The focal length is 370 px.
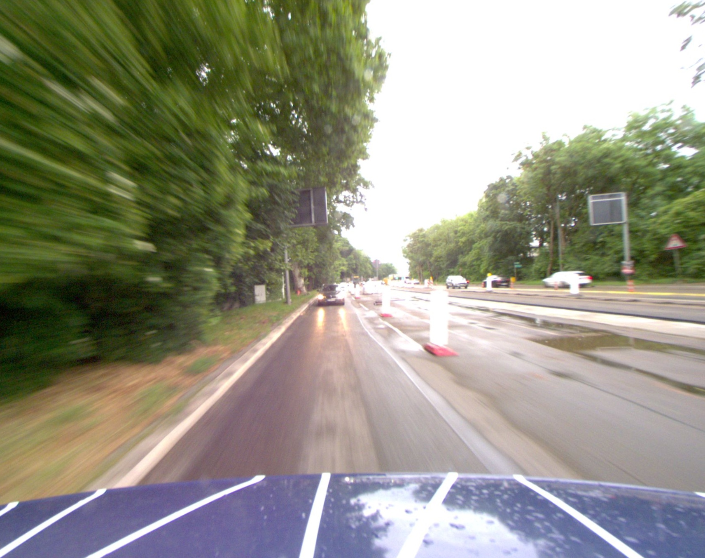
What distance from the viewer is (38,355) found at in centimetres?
477

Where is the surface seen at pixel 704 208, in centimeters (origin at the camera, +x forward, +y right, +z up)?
(2786, 2410, 480)

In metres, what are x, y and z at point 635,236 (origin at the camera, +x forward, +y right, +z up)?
(34.36, 24.20, 3.62)

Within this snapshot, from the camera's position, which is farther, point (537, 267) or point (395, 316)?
point (537, 267)

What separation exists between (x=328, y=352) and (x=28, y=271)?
6627 mm

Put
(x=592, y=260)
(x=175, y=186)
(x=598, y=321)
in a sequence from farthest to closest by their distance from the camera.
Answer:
(x=592, y=260) > (x=598, y=321) > (x=175, y=186)

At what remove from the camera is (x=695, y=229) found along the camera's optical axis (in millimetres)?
27747

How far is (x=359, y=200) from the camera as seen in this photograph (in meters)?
60.0

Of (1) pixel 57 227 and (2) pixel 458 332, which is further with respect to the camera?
(2) pixel 458 332

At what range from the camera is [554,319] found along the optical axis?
13.9 meters

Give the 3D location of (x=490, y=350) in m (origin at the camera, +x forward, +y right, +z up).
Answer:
(8.63, 3.03, -1.61)

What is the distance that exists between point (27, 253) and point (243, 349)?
6.12 meters

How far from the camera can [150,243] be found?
20.3 ft

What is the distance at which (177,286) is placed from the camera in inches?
277

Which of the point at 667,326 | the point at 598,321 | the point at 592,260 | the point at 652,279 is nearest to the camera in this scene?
the point at 667,326

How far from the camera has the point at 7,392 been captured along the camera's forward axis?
469 centimetres

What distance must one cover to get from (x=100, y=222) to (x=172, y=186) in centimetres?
159

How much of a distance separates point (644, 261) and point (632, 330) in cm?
2699

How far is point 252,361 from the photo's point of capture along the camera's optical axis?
7.45 m

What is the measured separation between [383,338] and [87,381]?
7173 mm

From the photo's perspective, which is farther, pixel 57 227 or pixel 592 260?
pixel 592 260

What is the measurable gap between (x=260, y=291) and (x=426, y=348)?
18.4 metres

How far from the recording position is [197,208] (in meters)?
5.15
